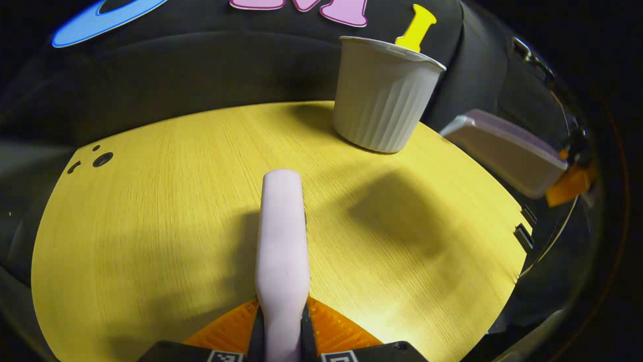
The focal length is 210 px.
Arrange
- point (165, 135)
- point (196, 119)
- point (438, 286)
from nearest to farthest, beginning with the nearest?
point (438, 286)
point (165, 135)
point (196, 119)

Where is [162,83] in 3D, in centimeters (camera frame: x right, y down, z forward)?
(-29.3, -23.8, 28.4)

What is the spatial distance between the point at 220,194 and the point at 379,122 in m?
0.294

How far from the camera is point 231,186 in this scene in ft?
0.846

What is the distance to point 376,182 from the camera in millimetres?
331

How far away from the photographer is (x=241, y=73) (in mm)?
373

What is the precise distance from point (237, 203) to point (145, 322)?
0.192 meters

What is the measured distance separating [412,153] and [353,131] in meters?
0.164

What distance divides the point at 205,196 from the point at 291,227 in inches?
6.52

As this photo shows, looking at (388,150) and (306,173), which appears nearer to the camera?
(306,173)

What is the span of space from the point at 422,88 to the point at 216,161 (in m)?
0.374

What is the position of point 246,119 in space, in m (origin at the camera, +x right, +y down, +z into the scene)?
(-0.151, -0.151, 0.407)

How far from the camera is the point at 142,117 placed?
31.6cm

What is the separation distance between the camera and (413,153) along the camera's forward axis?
1.480ft

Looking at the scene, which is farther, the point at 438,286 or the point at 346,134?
the point at 346,134

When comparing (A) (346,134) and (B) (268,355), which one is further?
(A) (346,134)

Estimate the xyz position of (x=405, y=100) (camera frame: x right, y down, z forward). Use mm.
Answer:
(151, -160, 323)

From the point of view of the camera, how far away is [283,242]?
0.396 feet

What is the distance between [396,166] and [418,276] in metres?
0.236

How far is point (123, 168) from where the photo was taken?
233 mm

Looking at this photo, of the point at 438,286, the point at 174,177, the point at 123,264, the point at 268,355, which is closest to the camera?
the point at 268,355

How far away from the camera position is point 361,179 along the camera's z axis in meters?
0.328

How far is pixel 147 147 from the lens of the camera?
285 millimetres
